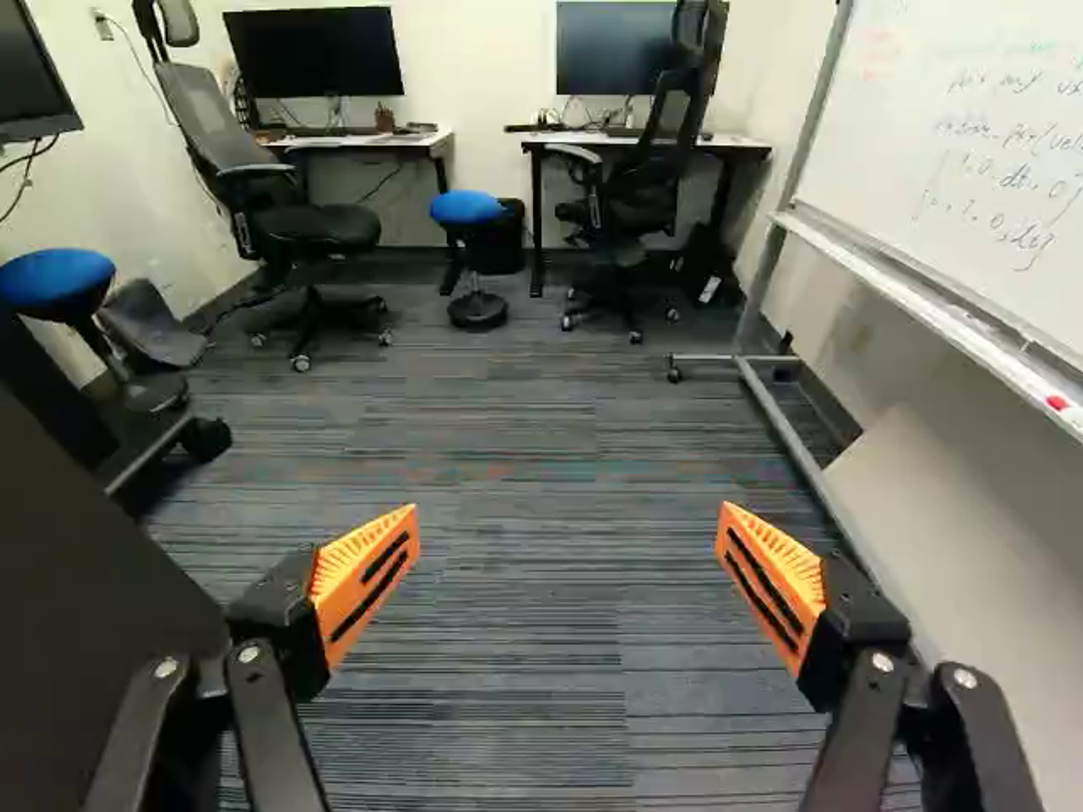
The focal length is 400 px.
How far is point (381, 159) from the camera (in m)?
2.439
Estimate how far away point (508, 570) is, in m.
1.079
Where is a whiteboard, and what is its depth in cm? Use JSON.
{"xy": [945, 153], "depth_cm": 77.9}
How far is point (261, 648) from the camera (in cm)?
10.2
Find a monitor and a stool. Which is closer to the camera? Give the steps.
Monitor: pixel (295, 51), depth ~ 194.6 cm
Stool: pixel (464, 212), depth ~ 171.9 cm
Comparison: 171.9 < 194.6
Answer: stool
